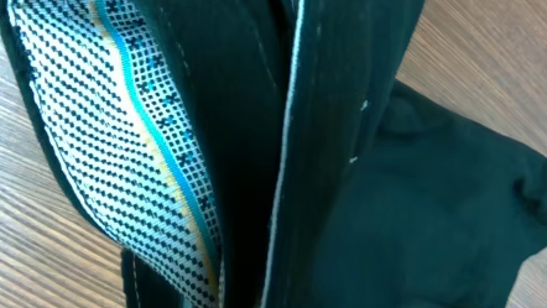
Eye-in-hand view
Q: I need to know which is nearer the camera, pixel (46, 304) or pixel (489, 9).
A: pixel (46, 304)
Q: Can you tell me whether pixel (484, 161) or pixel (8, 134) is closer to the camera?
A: pixel (8, 134)
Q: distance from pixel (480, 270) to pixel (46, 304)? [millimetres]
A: 377
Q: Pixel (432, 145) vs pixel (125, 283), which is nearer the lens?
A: pixel (125, 283)
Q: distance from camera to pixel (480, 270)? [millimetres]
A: 394
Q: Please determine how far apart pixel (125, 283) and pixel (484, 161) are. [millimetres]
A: 313
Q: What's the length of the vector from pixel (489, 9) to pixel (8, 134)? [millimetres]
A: 362
